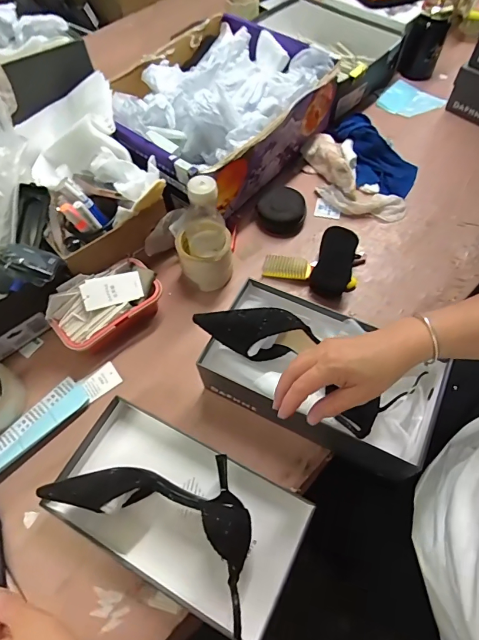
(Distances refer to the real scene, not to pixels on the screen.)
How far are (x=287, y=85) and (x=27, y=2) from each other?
2095 millimetres

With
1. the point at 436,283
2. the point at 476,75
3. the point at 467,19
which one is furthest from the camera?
the point at 467,19

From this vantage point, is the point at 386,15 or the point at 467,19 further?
the point at 467,19

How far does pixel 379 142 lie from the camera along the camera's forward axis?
2.621 feet

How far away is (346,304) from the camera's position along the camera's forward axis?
0.675m

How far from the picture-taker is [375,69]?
3.008 ft

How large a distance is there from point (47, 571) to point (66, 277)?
39.7 centimetres

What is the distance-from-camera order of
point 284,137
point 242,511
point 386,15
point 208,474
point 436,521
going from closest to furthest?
point 436,521 < point 242,511 < point 208,474 < point 284,137 < point 386,15

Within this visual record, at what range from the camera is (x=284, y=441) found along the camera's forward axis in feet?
1.849

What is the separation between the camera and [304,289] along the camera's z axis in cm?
68.4

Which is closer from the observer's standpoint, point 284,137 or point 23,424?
point 23,424

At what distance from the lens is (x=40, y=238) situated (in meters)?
0.607

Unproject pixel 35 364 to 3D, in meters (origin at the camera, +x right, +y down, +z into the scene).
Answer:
(-0.317, 0.069, 0.628)

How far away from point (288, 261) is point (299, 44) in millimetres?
447

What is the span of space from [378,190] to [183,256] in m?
0.423

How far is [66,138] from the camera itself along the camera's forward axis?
677mm

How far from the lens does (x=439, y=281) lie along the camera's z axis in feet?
2.227

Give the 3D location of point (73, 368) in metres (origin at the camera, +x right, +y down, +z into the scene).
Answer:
(-0.260, 0.075, 0.634)

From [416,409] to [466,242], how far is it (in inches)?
14.24

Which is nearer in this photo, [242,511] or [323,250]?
[242,511]

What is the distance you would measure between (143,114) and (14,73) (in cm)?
23.1

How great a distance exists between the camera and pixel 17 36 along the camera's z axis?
2.350 feet

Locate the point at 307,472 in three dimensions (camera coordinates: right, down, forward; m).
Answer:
(0.092, 0.206, 0.544)
